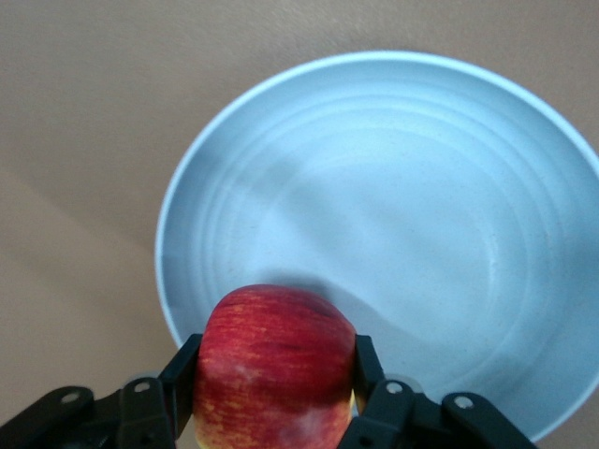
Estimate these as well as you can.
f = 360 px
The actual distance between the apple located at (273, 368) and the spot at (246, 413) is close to 1.7 cm.
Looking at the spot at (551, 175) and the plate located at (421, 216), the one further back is the plate located at (421, 216).
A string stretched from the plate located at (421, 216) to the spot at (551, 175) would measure 5.2 cm.
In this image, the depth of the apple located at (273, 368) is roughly 12.3 cm.
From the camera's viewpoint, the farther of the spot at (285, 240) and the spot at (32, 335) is the spot at (32, 335).
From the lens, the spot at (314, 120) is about 15.8 cm away.
